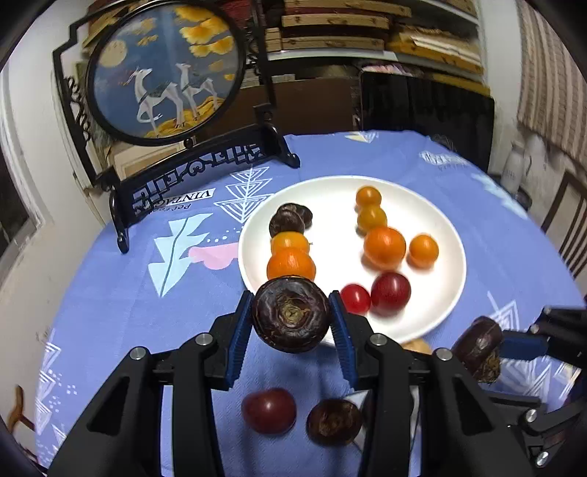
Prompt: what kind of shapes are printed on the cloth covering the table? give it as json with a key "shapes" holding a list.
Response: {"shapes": ["trees", "triangles"]}

Prompt: How far is the red tomato at (270, 411) located from the round white plate at (440, 220) in centimetres? Tell me briefly.
Response: Around 27.8 centimetres, point to point.

Prompt: distance from camera to the red tomato at (270, 411) in centimetres? Tell me briefly.
Response: 12.0 centimetres from the camera.

Prompt: Give me the range from the camera to the desk at (110, 286). [centimetres] Tell me briefly.
Response: Somewhere near 25.9 centimetres.

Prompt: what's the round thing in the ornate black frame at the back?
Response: a picture with pale animals and yellow flowers

Prompt: What is the distance between the camera and point (150, 248) in centimetres? Answer in a sentence.
Response: It's 31.3 centimetres away.

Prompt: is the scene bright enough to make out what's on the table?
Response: yes, it's well lit and the things on the table are easy to see.

